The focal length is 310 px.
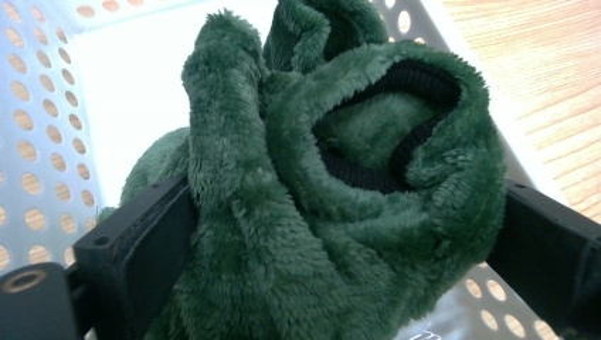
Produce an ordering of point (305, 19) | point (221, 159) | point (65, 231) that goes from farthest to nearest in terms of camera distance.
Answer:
point (65, 231), point (305, 19), point (221, 159)

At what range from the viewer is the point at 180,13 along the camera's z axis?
0.645ft

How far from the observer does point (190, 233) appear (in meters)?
0.074

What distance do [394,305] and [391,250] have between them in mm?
13

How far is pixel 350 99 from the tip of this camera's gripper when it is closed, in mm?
40

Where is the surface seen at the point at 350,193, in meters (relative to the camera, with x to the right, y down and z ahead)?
(0.012, 0.006, 0.076)

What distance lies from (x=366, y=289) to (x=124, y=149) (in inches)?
6.11

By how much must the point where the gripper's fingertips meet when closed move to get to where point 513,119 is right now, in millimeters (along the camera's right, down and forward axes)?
(120, -38, 73)

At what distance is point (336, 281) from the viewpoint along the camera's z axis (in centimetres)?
6.9

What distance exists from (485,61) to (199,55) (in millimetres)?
195

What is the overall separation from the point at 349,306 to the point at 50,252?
11.4 cm

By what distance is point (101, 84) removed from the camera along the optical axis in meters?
0.181

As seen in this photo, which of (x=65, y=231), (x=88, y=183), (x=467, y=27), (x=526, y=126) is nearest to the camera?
(x=65, y=231)

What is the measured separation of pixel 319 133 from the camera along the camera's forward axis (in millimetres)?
78

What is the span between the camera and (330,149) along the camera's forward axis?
82 mm

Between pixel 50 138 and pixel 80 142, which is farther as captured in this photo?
pixel 80 142

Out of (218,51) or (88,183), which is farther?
(88,183)

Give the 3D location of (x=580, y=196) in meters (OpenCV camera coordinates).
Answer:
(0.159, 0.015, 0.173)

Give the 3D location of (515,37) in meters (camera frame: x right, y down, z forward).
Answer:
(0.144, -0.089, 0.204)

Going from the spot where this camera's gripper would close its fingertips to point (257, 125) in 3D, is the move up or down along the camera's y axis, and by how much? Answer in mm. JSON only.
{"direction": "up", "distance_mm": 18}

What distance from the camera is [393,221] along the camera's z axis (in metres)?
0.075

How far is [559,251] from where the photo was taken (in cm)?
6.5

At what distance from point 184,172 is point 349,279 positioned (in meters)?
0.049

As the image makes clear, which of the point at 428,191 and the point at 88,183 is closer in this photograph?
the point at 428,191

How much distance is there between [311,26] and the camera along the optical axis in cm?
9.6

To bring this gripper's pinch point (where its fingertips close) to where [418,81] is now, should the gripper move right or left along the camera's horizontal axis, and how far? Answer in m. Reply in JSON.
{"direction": "right", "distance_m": 0.023}

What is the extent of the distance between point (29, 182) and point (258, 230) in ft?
0.348
